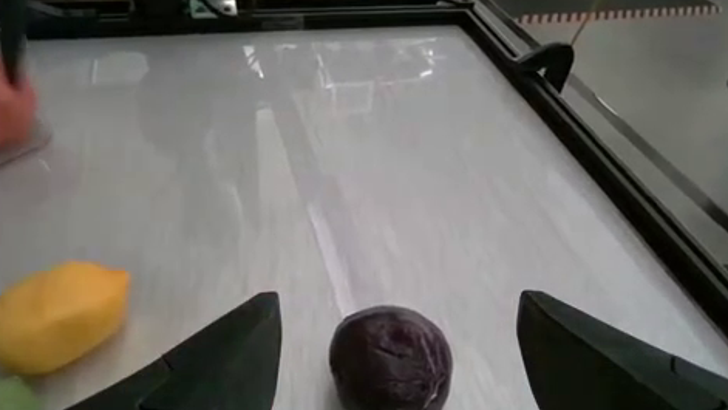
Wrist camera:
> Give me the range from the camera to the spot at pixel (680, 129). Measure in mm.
2009 mm, roughly.
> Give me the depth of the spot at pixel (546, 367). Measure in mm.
Roughly 93 mm from the viewpoint.
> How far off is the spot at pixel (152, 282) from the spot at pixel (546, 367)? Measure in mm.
Just about 277 mm.
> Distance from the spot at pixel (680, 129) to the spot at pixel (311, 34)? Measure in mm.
They're about 1940 mm apart.
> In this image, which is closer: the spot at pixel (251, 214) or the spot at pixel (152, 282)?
The spot at pixel (152, 282) is nearer.
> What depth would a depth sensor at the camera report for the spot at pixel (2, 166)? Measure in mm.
I'd estimate 376 mm.
